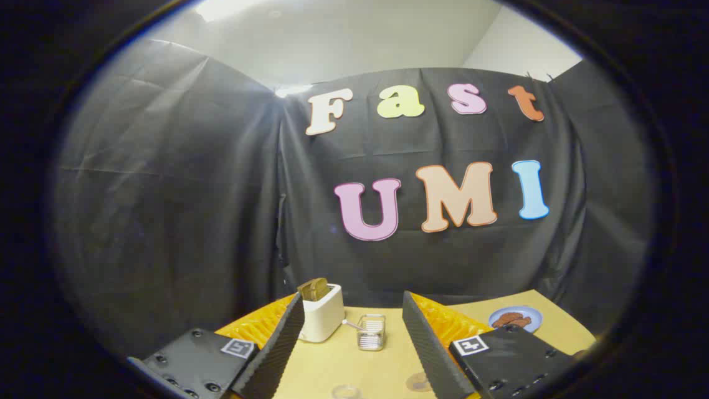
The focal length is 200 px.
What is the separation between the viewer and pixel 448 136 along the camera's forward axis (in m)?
0.833

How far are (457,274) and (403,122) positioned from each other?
820mm

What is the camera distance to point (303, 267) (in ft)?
2.922

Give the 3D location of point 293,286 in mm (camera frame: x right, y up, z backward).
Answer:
(-304, -478, -880)

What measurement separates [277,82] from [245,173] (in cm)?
80.7

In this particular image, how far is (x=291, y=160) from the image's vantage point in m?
0.997

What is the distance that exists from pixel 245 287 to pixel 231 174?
1.780 ft

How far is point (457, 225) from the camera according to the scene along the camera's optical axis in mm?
761

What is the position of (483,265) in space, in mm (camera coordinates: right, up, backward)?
(546, -311, -698)

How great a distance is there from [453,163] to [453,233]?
34.5 centimetres

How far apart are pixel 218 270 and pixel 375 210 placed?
0.700 meters

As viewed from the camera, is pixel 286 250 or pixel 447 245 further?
pixel 286 250

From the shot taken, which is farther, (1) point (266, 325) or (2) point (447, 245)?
(2) point (447, 245)

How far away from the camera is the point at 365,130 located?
3.081 feet

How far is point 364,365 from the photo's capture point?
0.334 meters

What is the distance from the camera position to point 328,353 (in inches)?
15.33

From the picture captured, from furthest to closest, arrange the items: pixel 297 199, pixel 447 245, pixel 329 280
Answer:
pixel 297 199, pixel 329 280, pixel 447 245

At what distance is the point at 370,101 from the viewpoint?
96.4 centimetres

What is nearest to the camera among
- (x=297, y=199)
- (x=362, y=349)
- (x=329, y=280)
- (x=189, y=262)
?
(x=362, y=349)

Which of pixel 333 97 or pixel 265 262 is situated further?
pixel 333 97

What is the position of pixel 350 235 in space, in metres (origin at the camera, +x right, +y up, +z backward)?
(-0.018, -0.177, -0.871)

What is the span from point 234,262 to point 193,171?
1.431ft

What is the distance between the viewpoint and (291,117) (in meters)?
1.051
